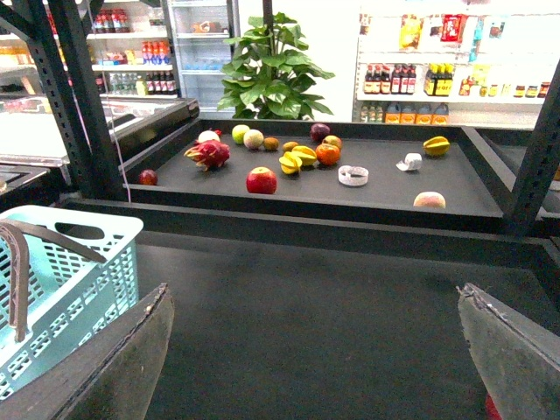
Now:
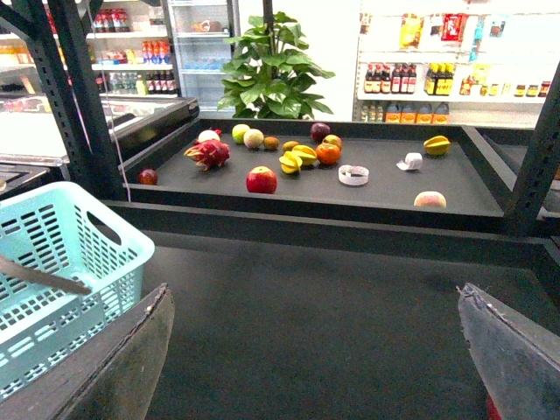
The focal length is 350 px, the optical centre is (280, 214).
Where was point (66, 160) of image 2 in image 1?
[67, 160]
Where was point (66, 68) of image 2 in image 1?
[66, 69]
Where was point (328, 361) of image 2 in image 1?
[328, 361]
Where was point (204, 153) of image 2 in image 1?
[204, 154]
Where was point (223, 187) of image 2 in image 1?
[223, 188]
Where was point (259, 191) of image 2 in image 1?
[259, 191]
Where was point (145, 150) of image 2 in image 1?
[145, 151]
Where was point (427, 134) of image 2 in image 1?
[426, 134]
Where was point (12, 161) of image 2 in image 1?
[12, 161]
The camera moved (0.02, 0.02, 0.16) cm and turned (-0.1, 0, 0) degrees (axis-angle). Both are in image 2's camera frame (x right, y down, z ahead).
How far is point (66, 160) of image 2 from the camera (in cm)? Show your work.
In image 1: (67, 160)
Lens distortion: small
Corrected for the turn = (67, 160) rotated by (0.1, 0, 0) degrees = (67, 159)
Disparity in x = 67 − 66 = 1 px, too small to triangulate
Estimated depth ≈ 100.1 cm
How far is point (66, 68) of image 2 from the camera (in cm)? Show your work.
In image 1: (66, 69)
Lens distortion: small
Corrected for the turn = (66, 69) rotated by (0.1, 0, 0) degrees = (66, 68)
Disparity in x = 66 − 66 = 0 px, too small to triangulate
Estimated depth ≈ 81.3 cm
